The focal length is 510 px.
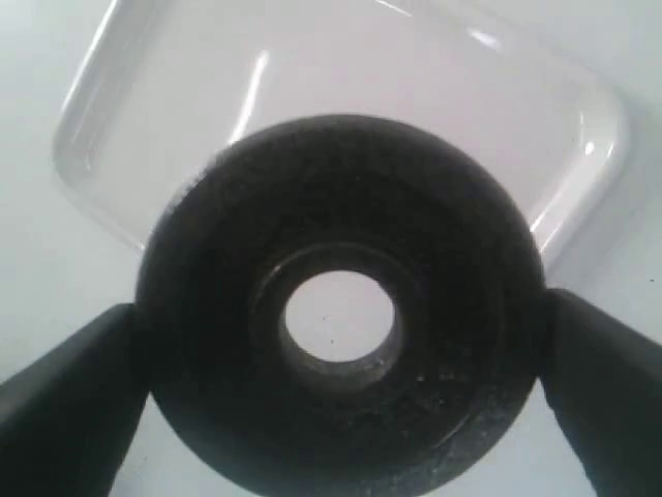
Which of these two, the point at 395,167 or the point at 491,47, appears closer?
the point at 395,167

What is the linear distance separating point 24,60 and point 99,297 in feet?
0.508

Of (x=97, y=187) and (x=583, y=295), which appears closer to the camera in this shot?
(x=583, y=295)

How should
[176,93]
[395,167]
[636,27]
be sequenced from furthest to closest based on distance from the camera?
[176,93] > [636,27] > [395,167]

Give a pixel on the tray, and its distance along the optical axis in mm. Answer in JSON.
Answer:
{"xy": [497, 115], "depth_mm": 249}

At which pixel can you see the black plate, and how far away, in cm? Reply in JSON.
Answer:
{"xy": [341, 312], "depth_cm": 26.3}

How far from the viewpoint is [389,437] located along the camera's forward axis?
100 mm

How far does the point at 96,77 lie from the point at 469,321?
28.4cm

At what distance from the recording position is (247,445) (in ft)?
0.325

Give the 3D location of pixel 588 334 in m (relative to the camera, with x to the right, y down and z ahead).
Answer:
(0.045, 0.019, 0.089)

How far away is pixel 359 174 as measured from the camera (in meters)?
0.095

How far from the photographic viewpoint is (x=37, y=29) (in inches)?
12.43

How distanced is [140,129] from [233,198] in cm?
22.7

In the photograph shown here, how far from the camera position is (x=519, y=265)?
0.319ft

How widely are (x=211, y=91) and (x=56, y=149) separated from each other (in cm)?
10.5

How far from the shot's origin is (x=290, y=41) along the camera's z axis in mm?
276

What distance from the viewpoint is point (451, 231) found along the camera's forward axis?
0.315 ft

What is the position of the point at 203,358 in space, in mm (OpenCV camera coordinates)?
(-24, 26, 98)

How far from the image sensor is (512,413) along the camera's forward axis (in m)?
0.100
